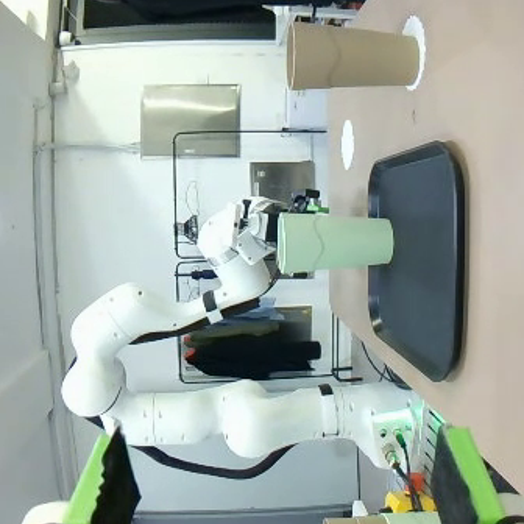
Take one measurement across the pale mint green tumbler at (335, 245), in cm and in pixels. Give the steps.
Physical size ≈ 6.9 cm
Opposite edges: (335, 217), (335, 267)
Apparent size = 267 - 217 = 50 px
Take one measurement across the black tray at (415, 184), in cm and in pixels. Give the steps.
Physical size ≈ 26.3 cm
Opposite edges: (416, 148), (416, 367)
Apparent size = 367 - 148 = 219 px
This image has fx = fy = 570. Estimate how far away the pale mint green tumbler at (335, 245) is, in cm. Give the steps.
Distance from the camera = focal length × physical size / apparent size = 570 × 6.9 / 50 = 78.7 cm
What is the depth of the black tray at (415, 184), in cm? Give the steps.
Distance from the camera = focal length × physical size / apparent size = 570 × 26.3 / 219 = 68.5 cm
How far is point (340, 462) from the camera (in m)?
4.62
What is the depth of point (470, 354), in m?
0.55
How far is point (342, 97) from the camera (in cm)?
107.9
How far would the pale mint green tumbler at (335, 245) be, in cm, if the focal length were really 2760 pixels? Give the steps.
Distance from the camera = focal length × physical size / apparent size = 2760 × 6.9 / 50 = 380.9 cm
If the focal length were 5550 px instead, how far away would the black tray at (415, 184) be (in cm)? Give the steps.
Distance from the camera = focal length × physical size / apparent size = 5550 × 26.3 / 219 = 666.5 cm
